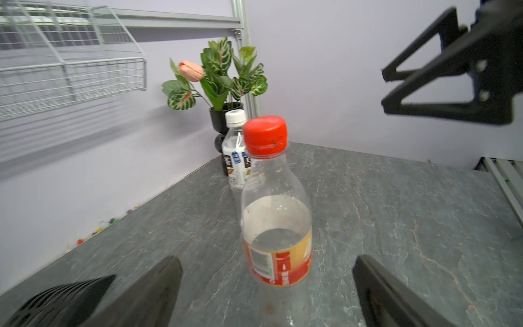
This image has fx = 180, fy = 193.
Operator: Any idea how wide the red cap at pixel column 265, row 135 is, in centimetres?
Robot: 2.8 centimetres
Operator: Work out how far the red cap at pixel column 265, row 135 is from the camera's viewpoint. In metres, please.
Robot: 0.114 metres
